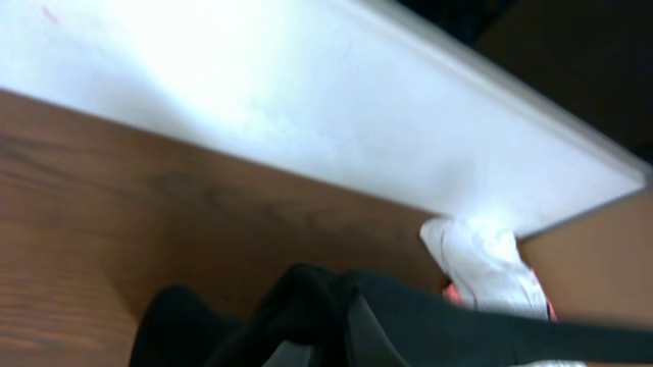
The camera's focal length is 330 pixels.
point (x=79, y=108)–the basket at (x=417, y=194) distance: Not in view
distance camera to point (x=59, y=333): 39.9 cm
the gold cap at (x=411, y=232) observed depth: Not in the image
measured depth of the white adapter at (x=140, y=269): White adapter not found
